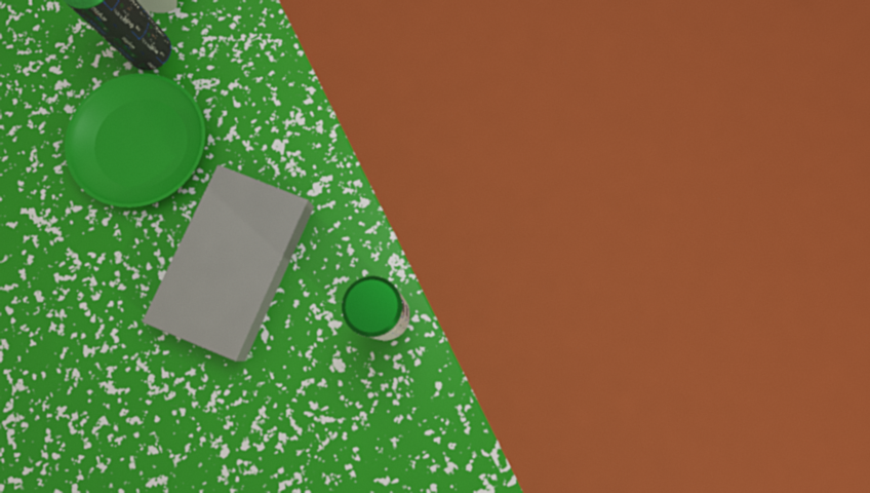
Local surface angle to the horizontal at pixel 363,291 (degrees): 0°
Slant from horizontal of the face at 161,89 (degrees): 29°
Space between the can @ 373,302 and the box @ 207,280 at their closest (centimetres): 9.5 cm
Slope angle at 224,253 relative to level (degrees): 0°
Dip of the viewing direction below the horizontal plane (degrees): 80°
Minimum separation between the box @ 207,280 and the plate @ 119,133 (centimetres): 2.7 cm
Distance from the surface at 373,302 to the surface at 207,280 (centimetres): 21.5 cm
